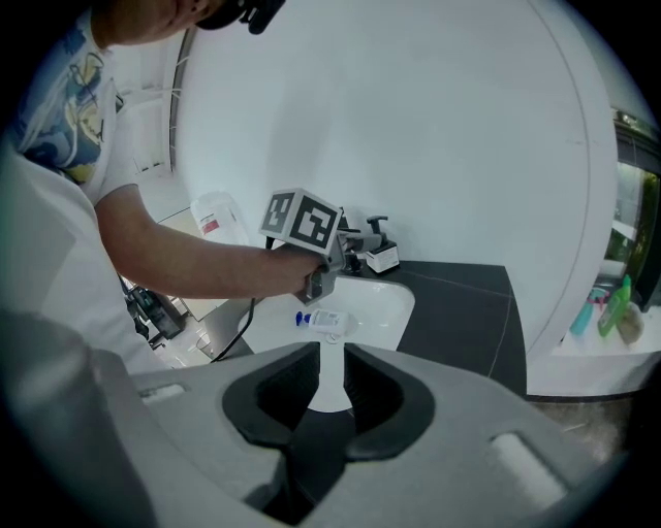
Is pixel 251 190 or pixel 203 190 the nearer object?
pixel 251 190

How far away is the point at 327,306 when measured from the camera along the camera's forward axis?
1.737 ft

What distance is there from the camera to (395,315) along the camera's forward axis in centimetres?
36.0

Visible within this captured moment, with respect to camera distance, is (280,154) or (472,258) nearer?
(472,258)

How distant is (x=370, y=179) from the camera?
365 millimetres

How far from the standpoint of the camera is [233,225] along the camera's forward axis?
964 mm

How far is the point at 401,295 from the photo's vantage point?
339 millimetres

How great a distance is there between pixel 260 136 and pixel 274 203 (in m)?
0.554

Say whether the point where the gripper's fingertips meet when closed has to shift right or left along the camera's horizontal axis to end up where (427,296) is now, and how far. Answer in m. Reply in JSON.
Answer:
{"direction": "right", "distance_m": 0.193}

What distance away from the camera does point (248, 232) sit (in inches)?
37.85

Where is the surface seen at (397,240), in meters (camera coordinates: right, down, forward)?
(0.179, -0.062, 0.404)

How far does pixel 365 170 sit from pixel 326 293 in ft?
1.051

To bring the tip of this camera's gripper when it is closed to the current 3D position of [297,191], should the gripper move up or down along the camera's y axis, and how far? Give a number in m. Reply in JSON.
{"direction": "up", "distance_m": 0.136}

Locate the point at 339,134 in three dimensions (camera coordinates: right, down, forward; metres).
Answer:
(0.021, -0.340, 0.341)

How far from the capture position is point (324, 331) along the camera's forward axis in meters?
0.445

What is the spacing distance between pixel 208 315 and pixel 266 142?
0.701 m

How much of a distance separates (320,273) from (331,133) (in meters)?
0.388

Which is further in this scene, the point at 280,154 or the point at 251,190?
the point at 251,190

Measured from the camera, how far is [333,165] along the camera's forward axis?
0.401 m

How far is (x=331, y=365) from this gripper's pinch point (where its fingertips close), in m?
0.321

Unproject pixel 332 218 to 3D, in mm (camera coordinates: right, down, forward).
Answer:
(1, -59, 196)

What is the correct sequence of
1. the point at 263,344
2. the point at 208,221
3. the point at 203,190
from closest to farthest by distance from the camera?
1. the point at 263,344
2. the point at 208,221
3. the point at 203,190

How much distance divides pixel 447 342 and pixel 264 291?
263 millimetres

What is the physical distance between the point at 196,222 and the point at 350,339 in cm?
116.3

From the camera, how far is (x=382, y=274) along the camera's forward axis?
39.2 cm

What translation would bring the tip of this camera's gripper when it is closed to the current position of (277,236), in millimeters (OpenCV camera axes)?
(-56, -84, 68)

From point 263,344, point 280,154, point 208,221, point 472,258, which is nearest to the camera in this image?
point 472,258
